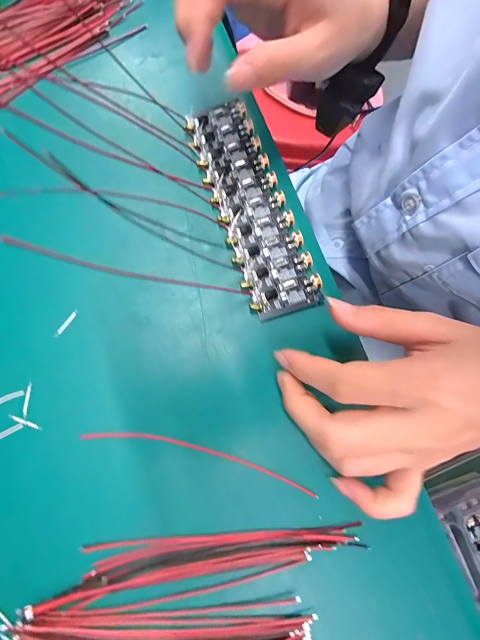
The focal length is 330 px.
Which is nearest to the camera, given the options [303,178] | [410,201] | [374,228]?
[410,201]

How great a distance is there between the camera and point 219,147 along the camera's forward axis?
0.234 metres

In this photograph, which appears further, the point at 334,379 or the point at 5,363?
the point at 5,363

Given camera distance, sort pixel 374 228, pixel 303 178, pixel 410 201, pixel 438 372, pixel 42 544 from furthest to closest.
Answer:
pixel 303 178, pixel 374 228, pixel 410 201, pixel 42 544, pixel 438 372

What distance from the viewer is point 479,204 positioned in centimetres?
18.1

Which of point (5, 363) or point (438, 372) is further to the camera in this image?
point (5, 363)

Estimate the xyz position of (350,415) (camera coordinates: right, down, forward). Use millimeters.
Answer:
(50, 43, 149)

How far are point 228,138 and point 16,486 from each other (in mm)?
248

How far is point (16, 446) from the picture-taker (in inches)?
6.97

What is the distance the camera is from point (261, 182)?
0.227m

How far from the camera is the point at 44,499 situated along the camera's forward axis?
0.170 meters

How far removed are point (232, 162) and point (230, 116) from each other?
40mm

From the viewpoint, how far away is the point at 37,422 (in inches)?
7.13

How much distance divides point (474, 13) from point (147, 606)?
34.0 cm

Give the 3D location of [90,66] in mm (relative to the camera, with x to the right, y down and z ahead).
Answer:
(-116, -197, 256)

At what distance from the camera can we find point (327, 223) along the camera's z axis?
340mm

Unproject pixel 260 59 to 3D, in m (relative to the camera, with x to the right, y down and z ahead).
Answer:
(0.011, -0.138, 0.175)

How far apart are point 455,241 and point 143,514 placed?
231mm

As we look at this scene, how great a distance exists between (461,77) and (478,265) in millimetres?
98

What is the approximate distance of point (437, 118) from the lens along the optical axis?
0.607 ft

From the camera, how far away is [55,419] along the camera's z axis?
0.597 ft

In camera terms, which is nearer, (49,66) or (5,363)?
(5,363)

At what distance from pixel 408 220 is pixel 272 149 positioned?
103mm
